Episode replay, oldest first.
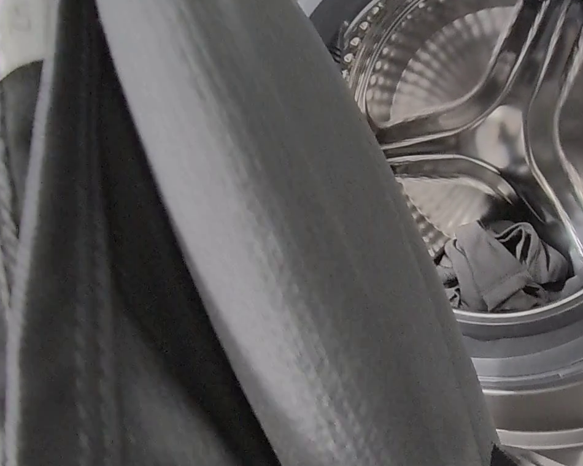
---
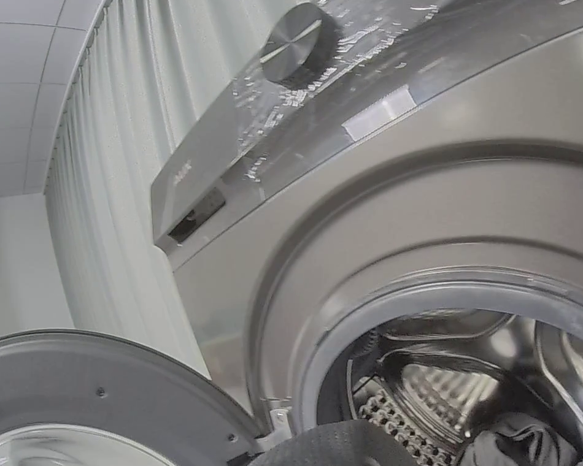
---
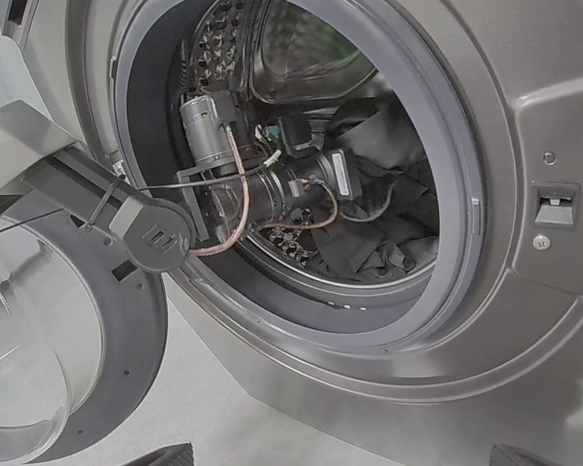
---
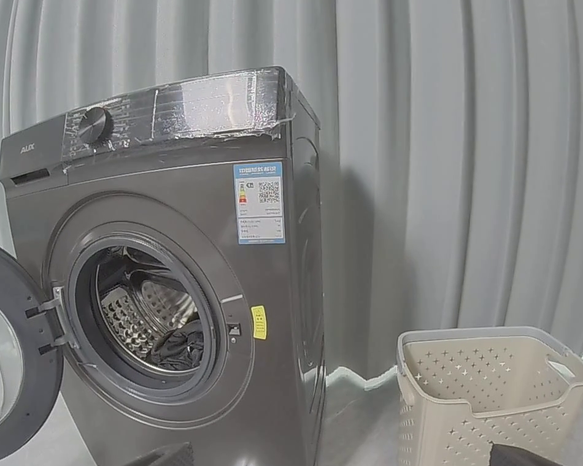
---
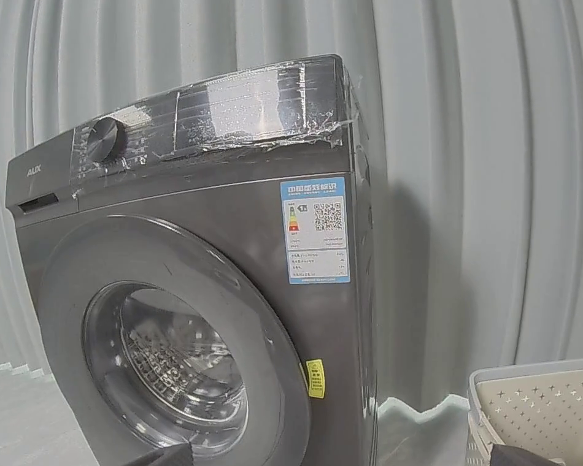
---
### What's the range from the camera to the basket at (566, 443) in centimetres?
~45.5 cm.

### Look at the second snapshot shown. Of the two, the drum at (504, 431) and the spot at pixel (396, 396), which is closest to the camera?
The drum at (504, 431).

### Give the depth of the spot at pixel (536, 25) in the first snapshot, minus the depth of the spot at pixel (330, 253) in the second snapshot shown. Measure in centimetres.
7.4 cm.

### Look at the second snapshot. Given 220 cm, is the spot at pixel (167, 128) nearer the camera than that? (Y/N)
Y.

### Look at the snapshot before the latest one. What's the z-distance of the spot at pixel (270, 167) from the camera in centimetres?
~42.7 cm.

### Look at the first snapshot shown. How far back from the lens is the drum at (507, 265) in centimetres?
~26.7 cm.

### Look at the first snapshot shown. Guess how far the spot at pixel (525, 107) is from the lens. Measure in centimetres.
~33.4 cm.

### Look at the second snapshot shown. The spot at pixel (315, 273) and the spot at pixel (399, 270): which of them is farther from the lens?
The spot at pixel (315, 273).

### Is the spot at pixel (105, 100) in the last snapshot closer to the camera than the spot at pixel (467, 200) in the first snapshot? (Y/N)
N.

